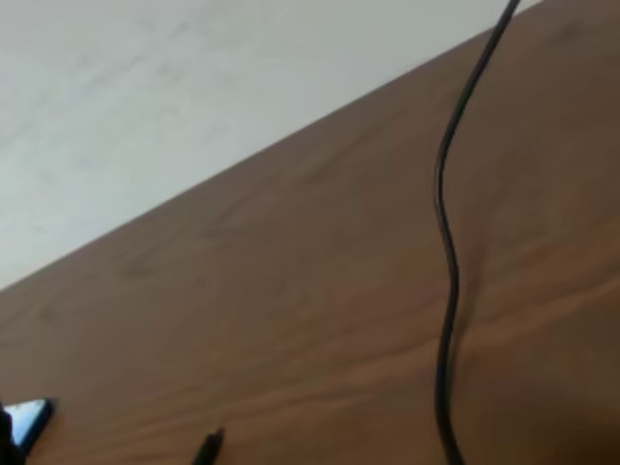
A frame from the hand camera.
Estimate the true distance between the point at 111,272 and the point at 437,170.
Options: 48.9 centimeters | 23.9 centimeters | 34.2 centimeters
34.2 centimeters
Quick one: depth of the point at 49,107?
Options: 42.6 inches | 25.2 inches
25.2 inches
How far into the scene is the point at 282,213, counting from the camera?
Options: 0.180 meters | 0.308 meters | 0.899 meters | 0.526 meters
0.526 meters
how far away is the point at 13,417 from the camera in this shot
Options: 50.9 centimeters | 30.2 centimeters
50.9 centimeters
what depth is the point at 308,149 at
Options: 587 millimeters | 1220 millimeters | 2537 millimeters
587 millimeters
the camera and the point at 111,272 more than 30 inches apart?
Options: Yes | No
No
